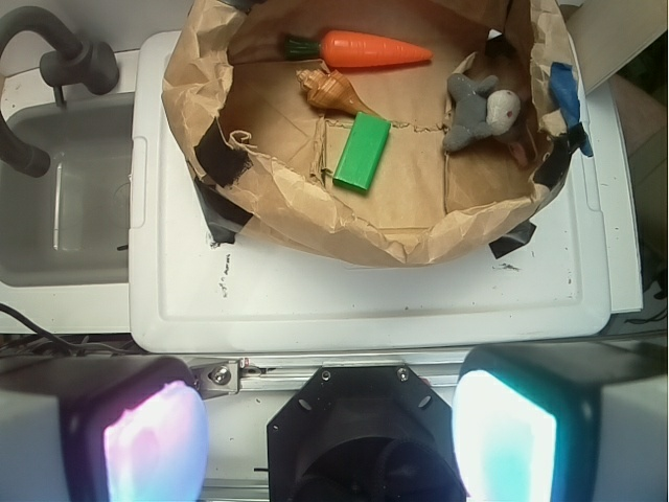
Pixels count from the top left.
**Question:** In this picture, how far from the camera is the spot at pixel 577,169 (millimetres)? Reply in plain English.
**Answer:** Maybe 279 millimeters.

**Question:** Distance from the spot at pixel 201,328 to the spot at pixel 451,72 (millimetres)? Reply in plain English.
**Answer:** Roughly 303 millimeters.

**Question:** What's the distance to the spot at pixel 201,328 from the camera position (millimetres)? Reply in plain English.
**Answer:** It's roughly 281 millimeters from the lens.

**Question:** How far is the spot at pixel 620,320 to the spot at pixel 267,305 (millimetres)? Reply in plain English.
**Answer:** They're about 297 millimeters apart.

